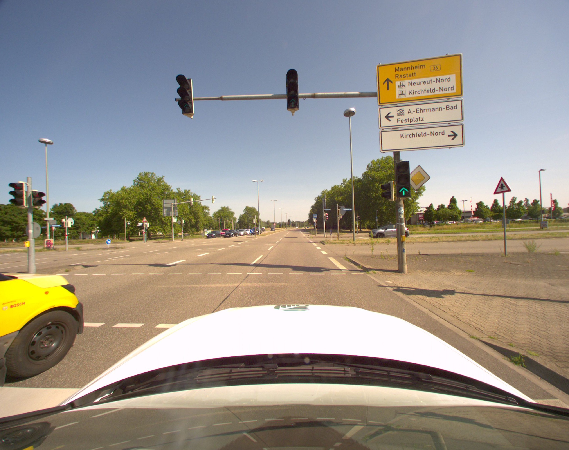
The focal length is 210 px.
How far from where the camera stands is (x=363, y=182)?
48.7 meters

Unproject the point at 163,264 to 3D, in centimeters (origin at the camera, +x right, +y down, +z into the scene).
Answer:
(-563, 179, 957)

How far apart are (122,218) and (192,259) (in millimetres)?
43050

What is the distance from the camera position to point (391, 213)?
4569cm

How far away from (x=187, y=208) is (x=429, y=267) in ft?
187

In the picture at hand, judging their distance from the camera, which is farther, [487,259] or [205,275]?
[487,259]

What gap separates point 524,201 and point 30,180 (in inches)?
4012

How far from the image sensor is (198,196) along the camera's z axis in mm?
68606

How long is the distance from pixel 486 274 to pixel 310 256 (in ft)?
22.4

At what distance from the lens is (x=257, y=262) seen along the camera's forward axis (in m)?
9.46

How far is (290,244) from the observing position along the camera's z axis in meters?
18.7

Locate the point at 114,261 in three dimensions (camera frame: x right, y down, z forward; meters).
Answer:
(-8.81, 1.88, 10.77)

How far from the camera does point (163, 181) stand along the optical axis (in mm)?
55053

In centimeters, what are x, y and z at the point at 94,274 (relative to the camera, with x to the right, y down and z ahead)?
(-685, 177, 754)

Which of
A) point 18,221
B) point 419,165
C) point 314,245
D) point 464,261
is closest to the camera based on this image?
point 419,165

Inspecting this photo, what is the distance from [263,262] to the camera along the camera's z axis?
944 centimetres

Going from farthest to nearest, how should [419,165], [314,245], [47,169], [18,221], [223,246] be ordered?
[18,221]
[47,169]
[223,246]
[314,245]
[419,165]

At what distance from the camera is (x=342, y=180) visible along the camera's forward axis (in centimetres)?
6360

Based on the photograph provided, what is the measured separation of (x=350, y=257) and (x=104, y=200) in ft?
229

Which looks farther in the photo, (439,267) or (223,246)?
(223,246)

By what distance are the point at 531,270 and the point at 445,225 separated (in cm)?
4515

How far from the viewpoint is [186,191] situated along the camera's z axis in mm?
65468
